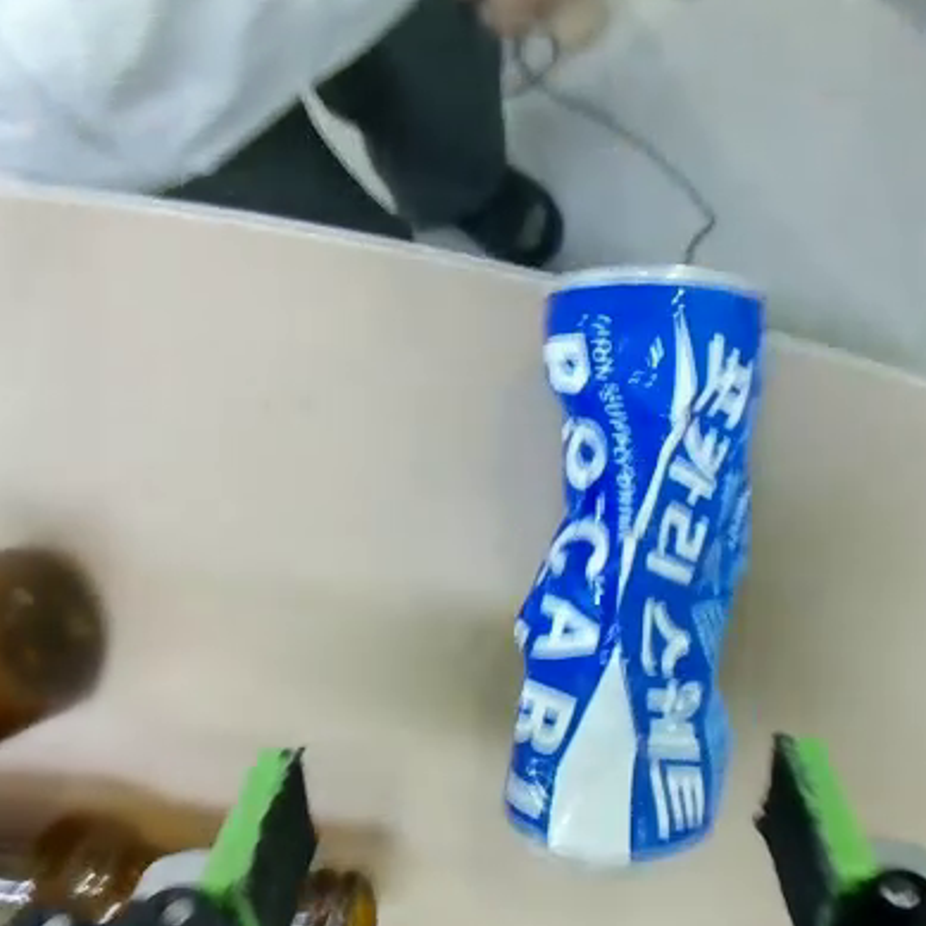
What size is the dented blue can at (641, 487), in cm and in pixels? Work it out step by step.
True size ≈ 12.9 cm
Edge pixels: (605, 862), (662, 270)
Size in the image = √((662 - 605)² + (862 - 270)²) = 595 px
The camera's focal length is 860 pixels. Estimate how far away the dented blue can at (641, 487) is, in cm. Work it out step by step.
Distance from the camera = focal length × true size / size in the image = 860 × 12.9 / 595 = 18.6 cm
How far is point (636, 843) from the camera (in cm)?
17.9
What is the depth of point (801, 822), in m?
0.12
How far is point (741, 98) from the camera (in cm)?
105.3
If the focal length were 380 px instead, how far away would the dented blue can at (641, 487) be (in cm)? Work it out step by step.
Distance from the camera = focal length × true size / size in the image = 380 × 12.9 / 595 = 8.2 cm
